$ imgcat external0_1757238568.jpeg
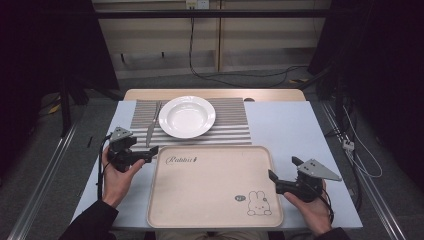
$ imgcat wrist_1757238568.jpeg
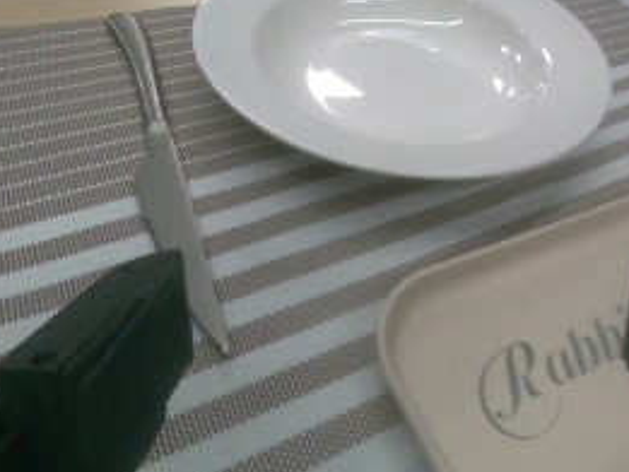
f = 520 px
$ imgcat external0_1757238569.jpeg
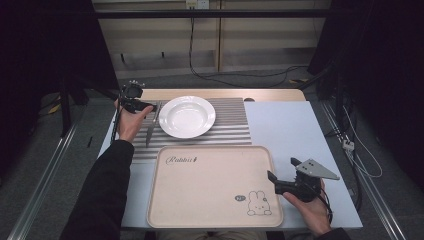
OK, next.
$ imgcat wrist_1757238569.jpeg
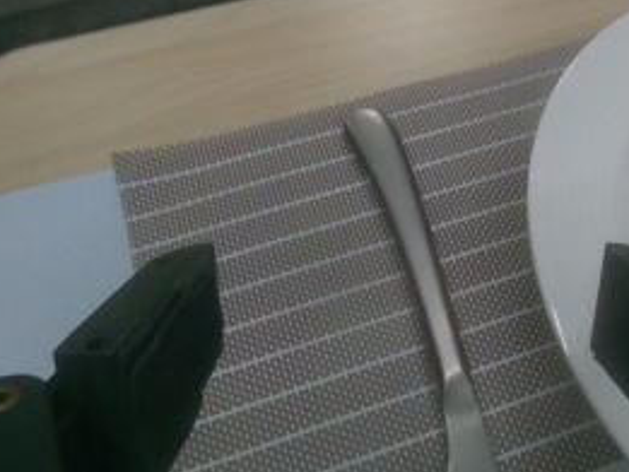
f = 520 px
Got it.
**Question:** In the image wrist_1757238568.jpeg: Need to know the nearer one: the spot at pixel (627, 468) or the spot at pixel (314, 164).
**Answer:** the spot at pixel (627, 468)

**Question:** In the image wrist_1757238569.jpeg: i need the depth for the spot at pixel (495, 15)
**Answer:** 24cm

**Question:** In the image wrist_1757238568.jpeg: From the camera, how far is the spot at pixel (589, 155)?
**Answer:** 26cm

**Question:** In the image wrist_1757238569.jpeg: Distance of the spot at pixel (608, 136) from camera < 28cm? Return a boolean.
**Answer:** true

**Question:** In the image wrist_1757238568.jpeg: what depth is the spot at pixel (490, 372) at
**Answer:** 18cm

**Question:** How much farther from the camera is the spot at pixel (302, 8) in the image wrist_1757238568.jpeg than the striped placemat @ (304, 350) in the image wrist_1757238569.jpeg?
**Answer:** 14cm

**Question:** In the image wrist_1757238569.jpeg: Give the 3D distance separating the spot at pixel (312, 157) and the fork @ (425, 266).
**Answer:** 6cm

